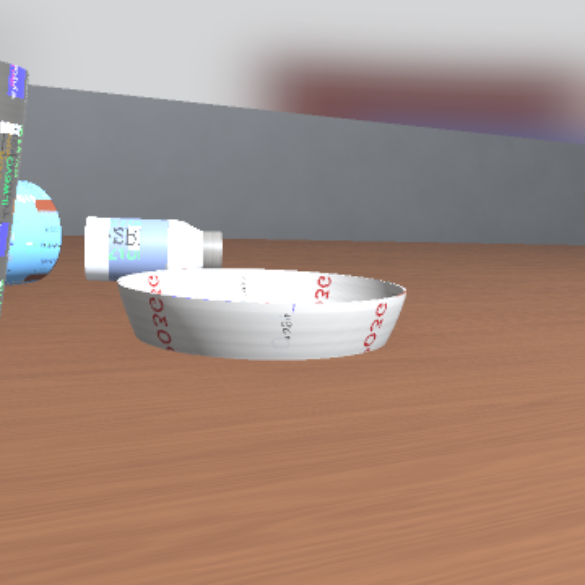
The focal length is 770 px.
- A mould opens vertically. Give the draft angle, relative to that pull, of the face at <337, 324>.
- 17 degrees.
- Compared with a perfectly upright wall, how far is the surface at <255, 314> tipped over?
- 14 degrees.
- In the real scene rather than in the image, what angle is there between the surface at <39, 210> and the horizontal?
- 62 degrees.
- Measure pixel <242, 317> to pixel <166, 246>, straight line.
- 24.5 centimetres.
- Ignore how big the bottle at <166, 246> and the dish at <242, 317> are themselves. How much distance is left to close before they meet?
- 11.7 centimetres.
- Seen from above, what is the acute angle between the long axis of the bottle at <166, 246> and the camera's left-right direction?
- 9 degrees.
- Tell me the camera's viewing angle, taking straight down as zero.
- 83 degrees.
